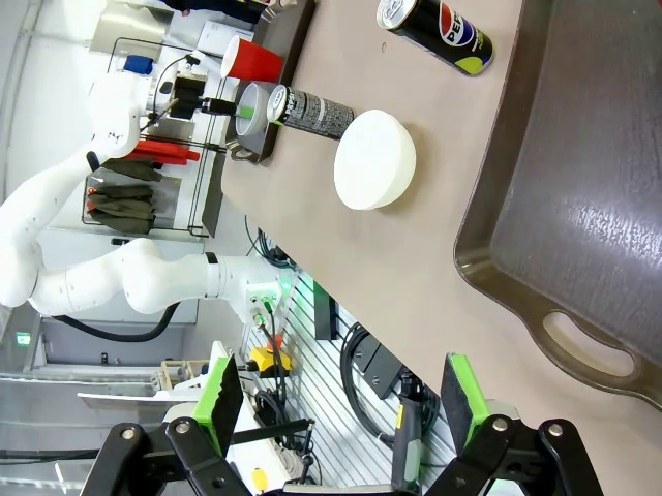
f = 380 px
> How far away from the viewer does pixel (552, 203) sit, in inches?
10
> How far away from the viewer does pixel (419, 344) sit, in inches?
15
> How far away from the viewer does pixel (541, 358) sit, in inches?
11
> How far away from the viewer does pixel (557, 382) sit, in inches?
10
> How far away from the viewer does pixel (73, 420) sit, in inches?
117
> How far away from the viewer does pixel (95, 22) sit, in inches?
119
